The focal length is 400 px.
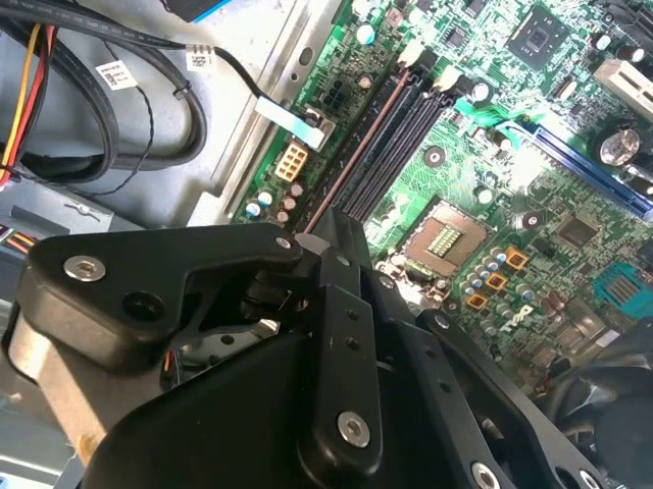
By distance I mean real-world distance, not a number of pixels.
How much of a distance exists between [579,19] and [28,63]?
0.244 metres

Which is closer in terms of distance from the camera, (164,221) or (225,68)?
(225,68)

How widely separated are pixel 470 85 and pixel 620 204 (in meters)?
0.121

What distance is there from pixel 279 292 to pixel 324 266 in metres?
0.014

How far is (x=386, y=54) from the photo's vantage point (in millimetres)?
195

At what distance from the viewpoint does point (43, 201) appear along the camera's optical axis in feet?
0.611

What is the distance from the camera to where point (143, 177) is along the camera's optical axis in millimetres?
240

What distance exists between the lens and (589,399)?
8.73 inches

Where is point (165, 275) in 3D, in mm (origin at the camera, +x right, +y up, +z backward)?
(-31, -6, -78)

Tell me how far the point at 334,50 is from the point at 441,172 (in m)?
0.087

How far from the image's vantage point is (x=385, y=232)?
244mm

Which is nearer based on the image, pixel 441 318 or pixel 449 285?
pixel 441 318

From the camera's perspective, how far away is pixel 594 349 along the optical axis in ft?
0.828

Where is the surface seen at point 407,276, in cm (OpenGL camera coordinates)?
(5.2, -2.1, -25.5)

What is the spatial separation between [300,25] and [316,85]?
31mm

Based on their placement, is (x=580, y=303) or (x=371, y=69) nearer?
(x=371, y=69)

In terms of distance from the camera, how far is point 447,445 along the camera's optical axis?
0.219 feet

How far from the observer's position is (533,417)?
0.090 meters

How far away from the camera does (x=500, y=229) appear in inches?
9.60

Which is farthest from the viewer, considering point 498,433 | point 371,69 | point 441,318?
point 371,69

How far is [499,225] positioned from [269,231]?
0.177 meters

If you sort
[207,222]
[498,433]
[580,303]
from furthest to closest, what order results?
[580,303]
[207,222]
[498,433]

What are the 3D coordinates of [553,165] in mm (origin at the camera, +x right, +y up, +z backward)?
(127, 44, -224)
